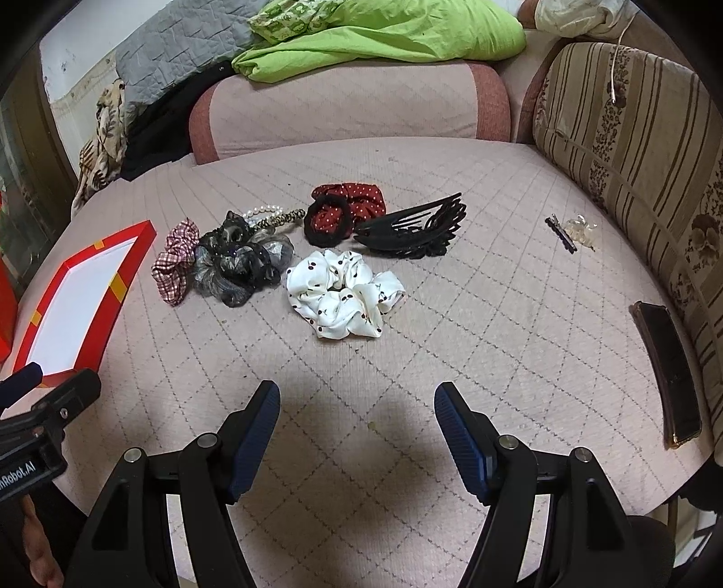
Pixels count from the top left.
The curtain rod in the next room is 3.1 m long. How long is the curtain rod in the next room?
The curtain rod in the next room is 3.1 m long.
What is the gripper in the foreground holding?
Nothing
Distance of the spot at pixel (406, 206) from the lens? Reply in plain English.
The spot at pixel (406, 206) appears at a camera distance of 12.2 in.
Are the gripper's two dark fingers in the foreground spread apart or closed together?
Spread apart
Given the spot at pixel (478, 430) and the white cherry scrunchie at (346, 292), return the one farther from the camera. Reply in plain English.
Checking the spot at pixel (478, 430) against the white cherry scrunchie at (346, 292), the farther from the camera turns out to be the white cherry scrunchie at (346, 292).
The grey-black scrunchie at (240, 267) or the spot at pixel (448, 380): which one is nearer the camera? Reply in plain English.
Between the grey-black scrunchie at (240, 267) and the spot at pixel (448, 380), the one closer to the camera is the spot at pixel (448, 380).
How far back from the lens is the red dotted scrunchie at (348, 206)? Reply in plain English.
Relative to the camera, the red dotted scrunchie at (348, 206) sits at a depth of 10.4 in.
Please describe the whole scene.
A group of hair accessories, including several scrunchies and a black claw clip, lies on a pale quilted surface of a sofa or bed. A red-edged box or tray is on the left, a dark phone-like object is on the right, and cushions and bright green fabric are at the back. Black gripper arms reach in from the bottom of the view.
